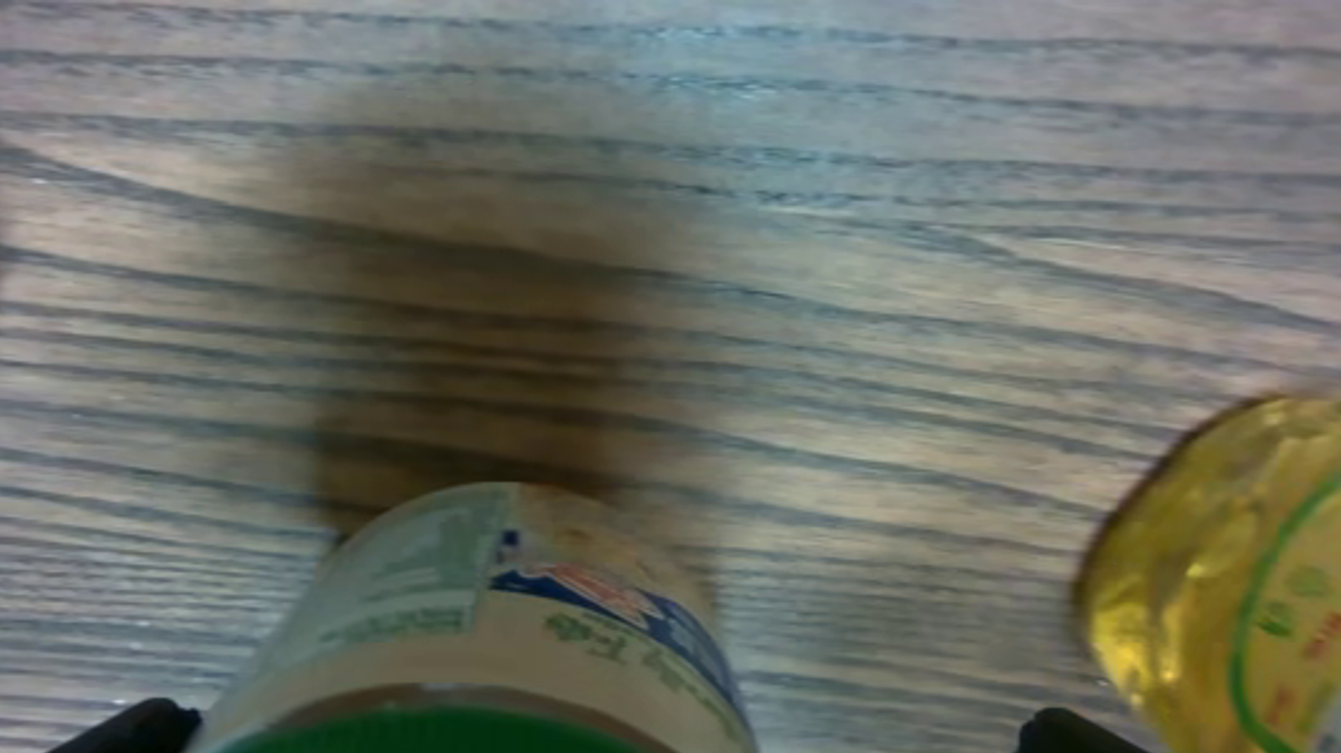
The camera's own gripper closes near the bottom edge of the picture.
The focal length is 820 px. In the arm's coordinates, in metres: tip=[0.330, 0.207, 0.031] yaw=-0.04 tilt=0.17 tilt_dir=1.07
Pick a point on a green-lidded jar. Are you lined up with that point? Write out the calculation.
Green-lidded jar: pixel (475, 739)
Going straight down, the gripper lands at: (609, 602)
Error right in the picture ≈ -0.014 m
Error up in the picture ≈ 0.020 m, ignoring height (the point only appears below the landing spot because of the viewpoint)
Picture right, in the arm's axes = (cos(yaw), sin(yaw)) = (cos(-0.04), sin(-0.04)) = (0.999, -0.040)
Picture up, in the arm's axes = (-sin(yaw), cos(yaw)) = (0.040, 0.999)
Move = error right × picture right + error up × picture up = -0.014 × (0.999, -0.040) + 0.020 × (0.040, 0.999) = (-0.013, 0.021) m
Goal = tip + move = (0.330, 0.207) + (-0.013, 0.021) = (0.317, 0.228) m
Length of the move = √((-0.013)² + 0.021²) = 0.025 m
Lined up (within 0.02 m)? 0.025 ≥ 0.02, so no
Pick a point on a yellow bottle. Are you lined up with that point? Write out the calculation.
Yellow bottle: pixel (1264, 568)
Going straight down, the gripper lands at: (609, 602)
Error right in the picture ≈ 0.084 m
Error up in the picture ≈ 0.015 m
Picture right, in the arm's axes = (cos(yaw), sin(yaw)) = (cos(-0.04), sin(-0.04)) = (0.999, -0.040)
Picture up, in the arm's axes = (-sin(yaw), cos(yaw)) = (0.040, 0.999)
Move = error right × picture right + error up × picture up = 0.084 × (0.999, -0.040) + 0.015 × (0.040, 0.999) = (0.085, 0.012) m
Goal = tip + move = (0.330, 0.207) + (0.085, 0.012) = (0.415, 0.219) m
Length of the move = √(0.085² + 0.012²) = 0.086 m
Lined up (within 0.02 m)? 0.086 ≥ 0.02, so no
